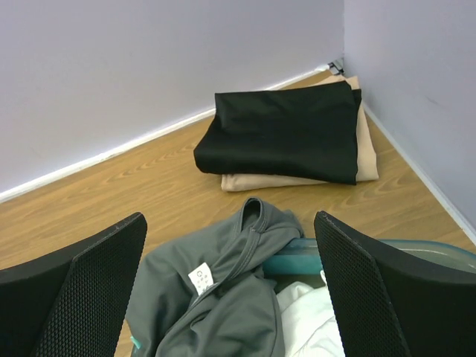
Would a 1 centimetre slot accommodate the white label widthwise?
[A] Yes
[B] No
B
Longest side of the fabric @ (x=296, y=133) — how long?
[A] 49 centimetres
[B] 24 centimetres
B
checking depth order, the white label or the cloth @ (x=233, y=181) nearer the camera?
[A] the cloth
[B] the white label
B
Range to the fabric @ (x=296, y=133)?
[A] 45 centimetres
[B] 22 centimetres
A
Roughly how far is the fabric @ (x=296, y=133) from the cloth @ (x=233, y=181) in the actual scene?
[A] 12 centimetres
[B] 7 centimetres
A
